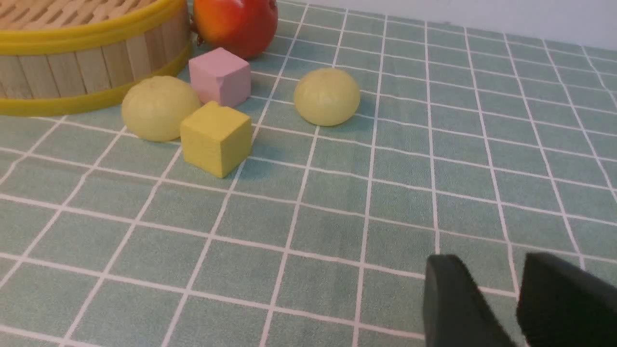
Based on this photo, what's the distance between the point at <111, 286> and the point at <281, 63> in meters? 0.272 meters
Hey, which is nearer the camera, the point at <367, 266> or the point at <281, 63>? the point at <367, 266>
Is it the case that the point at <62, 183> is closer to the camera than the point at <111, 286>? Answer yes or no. no
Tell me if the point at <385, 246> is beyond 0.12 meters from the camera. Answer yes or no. yes
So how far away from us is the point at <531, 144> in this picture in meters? 0.378 meters
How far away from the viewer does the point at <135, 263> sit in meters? 0.259 meters
